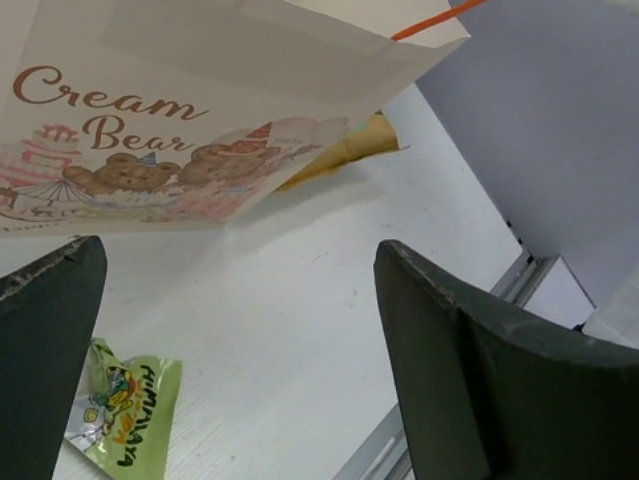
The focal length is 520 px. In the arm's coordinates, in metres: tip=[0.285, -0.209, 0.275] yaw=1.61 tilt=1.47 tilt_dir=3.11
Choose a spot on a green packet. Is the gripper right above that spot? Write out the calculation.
Green packet: at (120, 424)
Going straight down, the gripper lands at: (33, 397)
Error right in the image: about 0.054 m
Error up in the image: about -0.014 m
Image right, in the arm's axes = (cos(yaw), sin(yaw)) = (cos(1.61), sin(1.61)) = (-0.039, 0.999)
Image up, in the arm's axes = (-sin(yaw), cos(yaw)) = (-0.999, -0.039)
Move = error right * image right + error up * image up = 0.054 * (-0.039, 0.999) + (-0.014) * (-0.999, -0.039) = (0.012, 0.054) m
Target = tip + move = (0.285, -0.209) + (0.012, 0.054) = (0.297, -0.155) m
Distance to move = sqrt(0.012^2 + 0.054^2) = 0.055 m
Lined up (within 0.02 m)? 0.055 >= 0.02, so no
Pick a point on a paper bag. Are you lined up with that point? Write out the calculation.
Paper bag: at (146, 92)
Going straight down, the gripper lands at: (33, 397)
Error right in the image: about -0.016 m (as if seen from straight overhead; perspective puts the point's pixel right of the landing spot)
Error up in the image: about 0.096 m
Image right, in the arm's axes = (cos(yaw), sin(yaw)) = (cos(1.61), sin(1.61)) = (-0.039, 0.999)
Image up, in the arm's axes = (-sin(yaw), cos(yaw)) = (-0.999, -0.039)
Move = error right * image right + error up * image up = -0.016 * (-0.039, 0.999) + 0.096 * (-0.999, -0.039) = (-0.095, -0.020) m
Target = tip + move = (0.285, -0.209) + (-0.095, -0.020) = (0.190, -0.229) m
Distance to move = sqrt((-0.095)^2 + (-0.020)^2) = 0.097 m
Lined up (within 0.02 m)? 0.097 >= 0.02, so no
